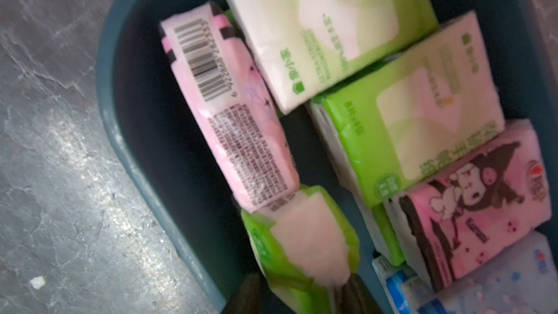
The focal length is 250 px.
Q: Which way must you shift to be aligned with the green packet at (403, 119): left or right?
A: right
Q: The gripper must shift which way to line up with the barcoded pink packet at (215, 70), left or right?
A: left
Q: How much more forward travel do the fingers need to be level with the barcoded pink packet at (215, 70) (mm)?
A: approximately 33 millimetres
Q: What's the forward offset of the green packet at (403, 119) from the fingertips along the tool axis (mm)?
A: approximately 36 millimetres
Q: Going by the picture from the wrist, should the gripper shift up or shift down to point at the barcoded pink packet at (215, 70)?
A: up
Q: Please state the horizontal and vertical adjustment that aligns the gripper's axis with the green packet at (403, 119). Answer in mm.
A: 43 millimetres to the right, 50 millimetres up
